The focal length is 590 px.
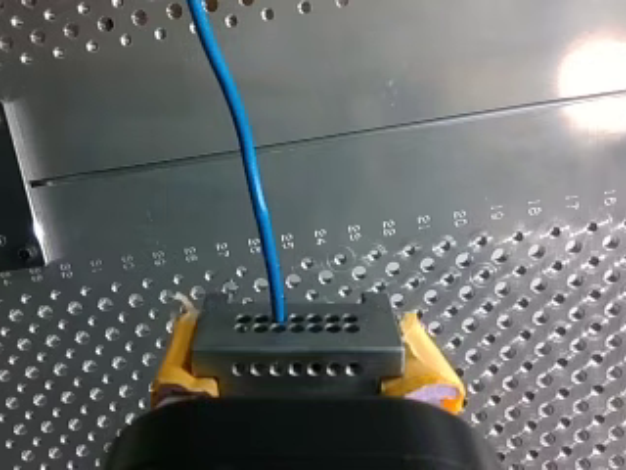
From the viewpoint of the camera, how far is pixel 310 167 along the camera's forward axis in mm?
338

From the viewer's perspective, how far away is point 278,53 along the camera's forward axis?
0.324 m

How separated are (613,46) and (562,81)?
0.096 feet

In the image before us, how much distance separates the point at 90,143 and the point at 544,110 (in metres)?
0.254

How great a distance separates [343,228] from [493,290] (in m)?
0.095

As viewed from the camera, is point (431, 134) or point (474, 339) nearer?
point (431, 134)

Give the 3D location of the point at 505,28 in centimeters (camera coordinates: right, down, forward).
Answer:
(10.0, -10.7, 31.6)

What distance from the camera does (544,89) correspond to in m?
0.322

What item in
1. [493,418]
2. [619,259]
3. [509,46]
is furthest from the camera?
[493,418]

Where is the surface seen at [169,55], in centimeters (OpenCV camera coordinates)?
(-8.0, -9.9, 32.7)

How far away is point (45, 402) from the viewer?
38.3cm

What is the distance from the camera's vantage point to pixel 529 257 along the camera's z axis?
343 mm

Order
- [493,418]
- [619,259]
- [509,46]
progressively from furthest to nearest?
[493,418]
[619,259]
[509,46]

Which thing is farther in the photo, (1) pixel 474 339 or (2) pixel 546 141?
(1) pixel 474 339

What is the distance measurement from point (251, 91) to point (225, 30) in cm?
3.4

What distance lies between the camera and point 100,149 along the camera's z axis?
341 mm

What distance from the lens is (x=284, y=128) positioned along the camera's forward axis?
333mm

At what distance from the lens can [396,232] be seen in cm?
34.4

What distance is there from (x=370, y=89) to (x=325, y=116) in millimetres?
28

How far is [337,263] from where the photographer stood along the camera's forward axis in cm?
35.0

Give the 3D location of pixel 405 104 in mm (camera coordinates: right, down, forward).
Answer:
(51, -71, 327)

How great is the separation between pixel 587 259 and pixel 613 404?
9.5 cm

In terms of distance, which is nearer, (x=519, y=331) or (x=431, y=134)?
(x=431, y=134)
